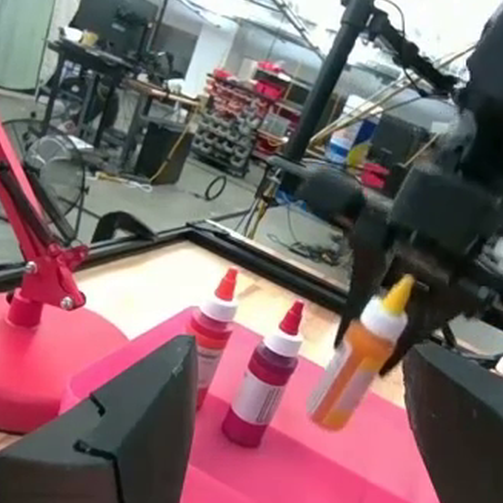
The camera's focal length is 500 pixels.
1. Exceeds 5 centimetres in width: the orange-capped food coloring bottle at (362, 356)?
no
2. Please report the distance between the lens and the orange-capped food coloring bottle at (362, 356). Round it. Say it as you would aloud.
thirty-three centimetres
